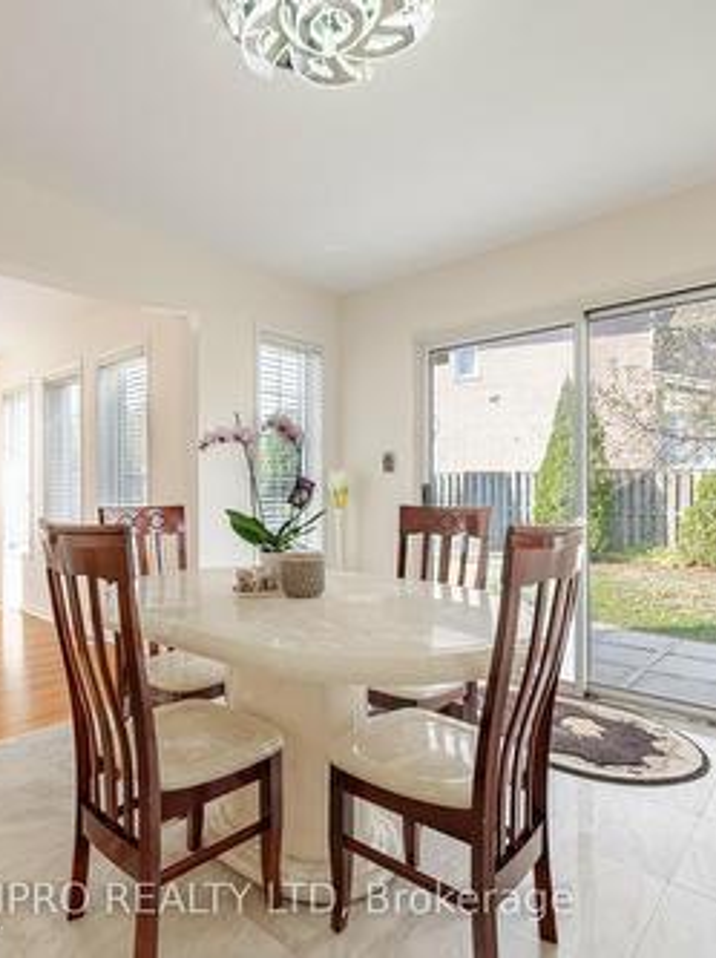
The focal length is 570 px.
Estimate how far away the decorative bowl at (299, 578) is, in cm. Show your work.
Edges: (302, 551), (302, 599)
True size: about 15.7 cm
Size in the image = 599 - 551 = 48 px
Depth = focal length * true size / size in the image = 570 * 15.7 / 48 = 186.4 cm
